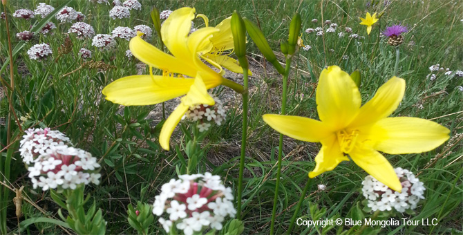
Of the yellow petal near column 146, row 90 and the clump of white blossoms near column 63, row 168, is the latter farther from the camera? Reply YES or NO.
NO.
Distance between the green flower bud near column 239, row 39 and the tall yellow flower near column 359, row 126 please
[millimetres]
92 millimetres.
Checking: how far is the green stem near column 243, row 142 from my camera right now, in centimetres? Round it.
32 centimetres.
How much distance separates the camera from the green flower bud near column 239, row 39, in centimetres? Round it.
30 centimetres.
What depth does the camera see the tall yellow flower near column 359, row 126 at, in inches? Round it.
13 inches.
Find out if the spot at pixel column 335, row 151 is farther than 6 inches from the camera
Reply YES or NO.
YES.
